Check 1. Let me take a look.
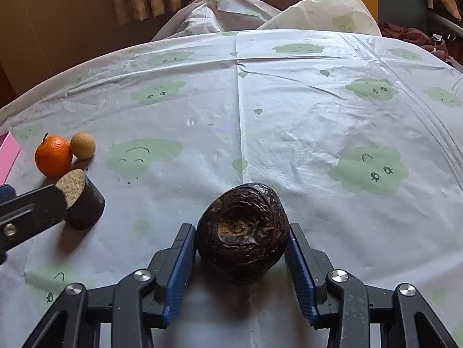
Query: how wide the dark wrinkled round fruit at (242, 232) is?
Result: around 43 millimeters
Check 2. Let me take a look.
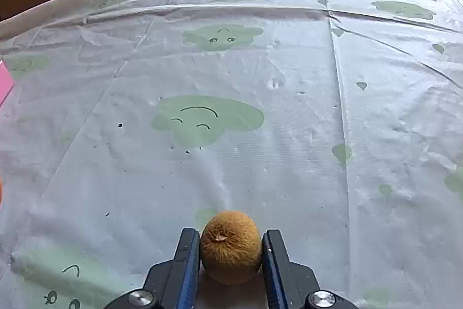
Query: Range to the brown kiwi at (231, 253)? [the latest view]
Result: around 106 millimeters
